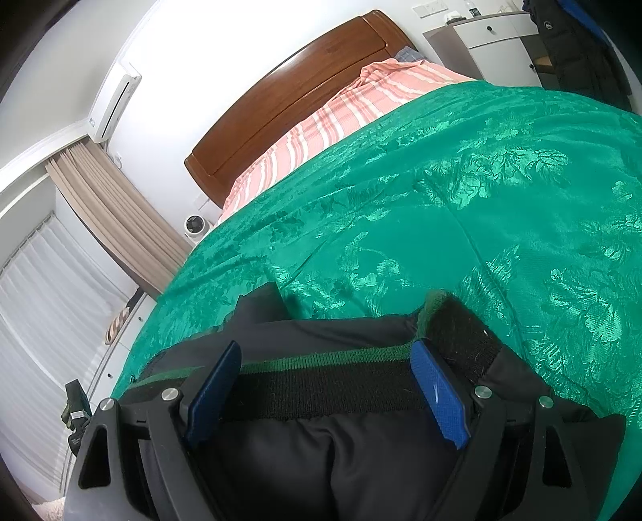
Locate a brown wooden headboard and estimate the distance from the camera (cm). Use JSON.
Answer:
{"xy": [289, 91], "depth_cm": 129.2}

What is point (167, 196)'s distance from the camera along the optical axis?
1.967 meters

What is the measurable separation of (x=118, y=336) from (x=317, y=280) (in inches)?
93.64

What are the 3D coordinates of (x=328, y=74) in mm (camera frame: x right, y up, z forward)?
(27, 1263, 1191)

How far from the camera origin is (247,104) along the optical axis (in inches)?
54.00

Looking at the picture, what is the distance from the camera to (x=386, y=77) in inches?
41.36

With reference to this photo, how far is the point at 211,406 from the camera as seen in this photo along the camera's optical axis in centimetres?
7.5

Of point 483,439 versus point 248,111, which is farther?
point 248,111

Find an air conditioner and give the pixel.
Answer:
[114,104]

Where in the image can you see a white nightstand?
[497, 43]

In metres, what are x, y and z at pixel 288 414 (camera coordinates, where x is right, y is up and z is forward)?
(-0.017, -0.065, 0.103)

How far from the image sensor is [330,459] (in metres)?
0.084

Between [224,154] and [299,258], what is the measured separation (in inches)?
68.82

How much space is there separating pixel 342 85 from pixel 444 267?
5.215 feet

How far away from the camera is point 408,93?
829mm

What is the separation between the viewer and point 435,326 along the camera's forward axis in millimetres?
110

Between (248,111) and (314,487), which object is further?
(248,111)

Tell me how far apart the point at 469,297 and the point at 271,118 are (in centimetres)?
173.3

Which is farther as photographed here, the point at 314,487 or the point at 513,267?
the point at 513,267

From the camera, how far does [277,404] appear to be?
106 millimetres

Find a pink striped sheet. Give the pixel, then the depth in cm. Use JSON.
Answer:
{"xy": [321, 120], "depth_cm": 117.6}
